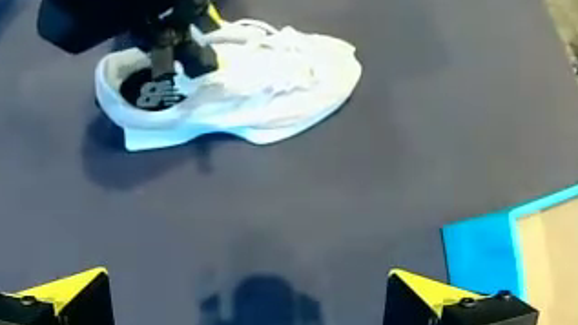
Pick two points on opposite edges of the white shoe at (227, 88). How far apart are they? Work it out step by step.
Physical span ~ 11.2 cm
Opposite edges: (225, 25), (230, 132)
Apparent span = sqrt((230 - 225)**2 + (132 - 25)**2) = 107 px
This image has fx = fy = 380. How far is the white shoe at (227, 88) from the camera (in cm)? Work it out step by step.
Depth = focal length * physical span / apparent span = 380 * 11.2 / 107 = 39.8 cm
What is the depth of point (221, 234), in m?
0.411
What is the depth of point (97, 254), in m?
0.406
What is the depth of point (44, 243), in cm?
40.9
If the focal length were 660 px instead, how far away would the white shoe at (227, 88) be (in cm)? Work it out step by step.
Depth = focal length * physical span / apparent span = 660 * 11.2 / 107 = 69.1 cm
